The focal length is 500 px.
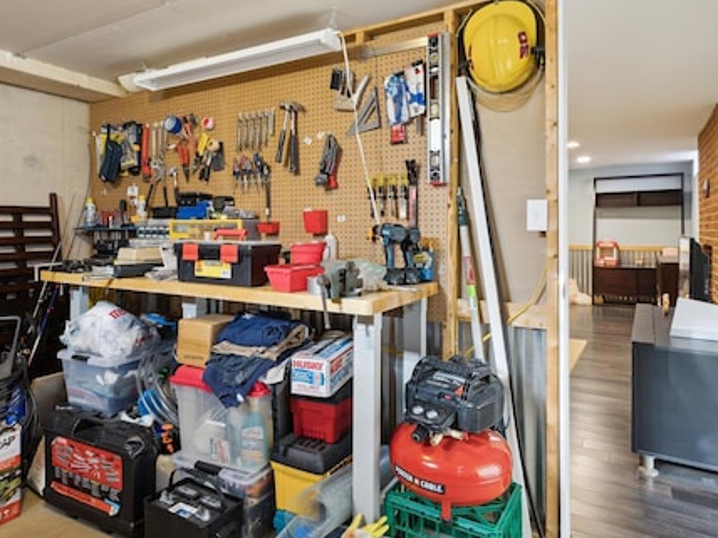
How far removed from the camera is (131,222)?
3133 millimetres

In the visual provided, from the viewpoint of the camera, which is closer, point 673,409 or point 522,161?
point 522,161

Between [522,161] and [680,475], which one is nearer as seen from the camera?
[522,161]

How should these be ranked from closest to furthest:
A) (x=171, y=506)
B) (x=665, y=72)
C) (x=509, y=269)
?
(x=171, y=506), (x=509, y=269), (x=665, y=72)

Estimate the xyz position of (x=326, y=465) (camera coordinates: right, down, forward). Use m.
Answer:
(-0.14, 0.77, 2.05)

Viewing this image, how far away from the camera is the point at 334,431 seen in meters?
2.13

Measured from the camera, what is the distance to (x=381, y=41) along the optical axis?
242 cm

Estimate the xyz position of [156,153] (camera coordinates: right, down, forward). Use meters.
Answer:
(-1.34, -0.77, 3.19)

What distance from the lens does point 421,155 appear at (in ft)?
7.73

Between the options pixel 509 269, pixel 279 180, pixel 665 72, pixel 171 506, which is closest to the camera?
pixel 171 506

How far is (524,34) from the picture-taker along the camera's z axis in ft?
6.74

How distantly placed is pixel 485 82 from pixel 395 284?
0.96 meters

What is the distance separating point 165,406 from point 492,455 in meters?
1.58

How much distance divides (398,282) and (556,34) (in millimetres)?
1207

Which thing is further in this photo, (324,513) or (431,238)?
(431,238)

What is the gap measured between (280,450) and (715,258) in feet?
15.6

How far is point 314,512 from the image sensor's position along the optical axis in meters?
2.01

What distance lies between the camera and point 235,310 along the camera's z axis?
2.94 metres

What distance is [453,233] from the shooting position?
7.57 ft

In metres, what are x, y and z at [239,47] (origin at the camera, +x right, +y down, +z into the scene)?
(-0.68, -1.25, 2.71)

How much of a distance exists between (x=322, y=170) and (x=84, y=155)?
214cm

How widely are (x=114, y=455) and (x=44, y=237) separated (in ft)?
6.33

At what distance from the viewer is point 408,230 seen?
2.12 m
